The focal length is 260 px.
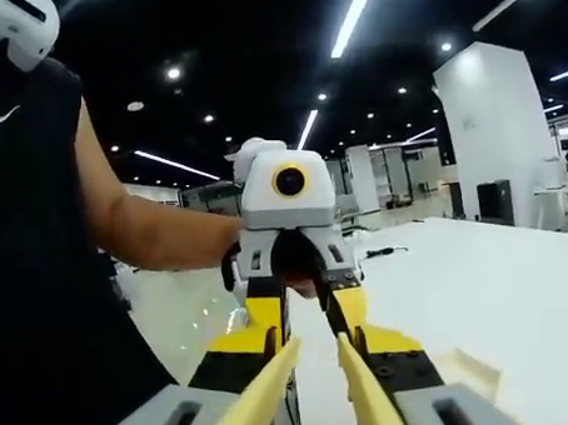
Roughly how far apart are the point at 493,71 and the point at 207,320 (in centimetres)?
447.6

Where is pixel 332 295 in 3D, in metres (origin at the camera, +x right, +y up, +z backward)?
(0.030, -0.054, -0.162)

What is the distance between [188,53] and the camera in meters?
2.39

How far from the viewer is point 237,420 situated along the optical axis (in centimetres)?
4.8

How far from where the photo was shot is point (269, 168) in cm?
20.9

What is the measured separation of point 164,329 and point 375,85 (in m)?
4.48

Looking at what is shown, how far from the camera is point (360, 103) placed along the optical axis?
4108 millimetres

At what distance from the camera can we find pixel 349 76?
3.29 meters

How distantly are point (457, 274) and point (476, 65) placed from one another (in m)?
2.85

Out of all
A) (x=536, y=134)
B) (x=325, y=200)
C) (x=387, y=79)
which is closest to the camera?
(x=325, y=200)

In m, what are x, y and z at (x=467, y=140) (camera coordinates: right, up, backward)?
(2.264, 0.920, -2.638)

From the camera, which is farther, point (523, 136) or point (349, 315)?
point (523, 136)

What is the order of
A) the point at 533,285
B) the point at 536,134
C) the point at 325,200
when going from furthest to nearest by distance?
the point at 536,134
the point at 533,285
the point at 325,200

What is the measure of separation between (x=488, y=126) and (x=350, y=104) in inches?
95.15

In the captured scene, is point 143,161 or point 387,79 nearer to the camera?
point 387,79

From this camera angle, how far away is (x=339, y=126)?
490.4cm

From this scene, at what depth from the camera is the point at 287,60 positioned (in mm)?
2818

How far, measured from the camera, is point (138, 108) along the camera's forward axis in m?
3.21

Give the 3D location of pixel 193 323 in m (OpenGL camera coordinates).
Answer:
(-1.131, -1.327, -2.883)

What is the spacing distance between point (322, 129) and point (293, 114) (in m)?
0.88

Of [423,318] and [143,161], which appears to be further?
[143,161]

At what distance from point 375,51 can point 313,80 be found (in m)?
0.98

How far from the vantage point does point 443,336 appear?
0.46 meters
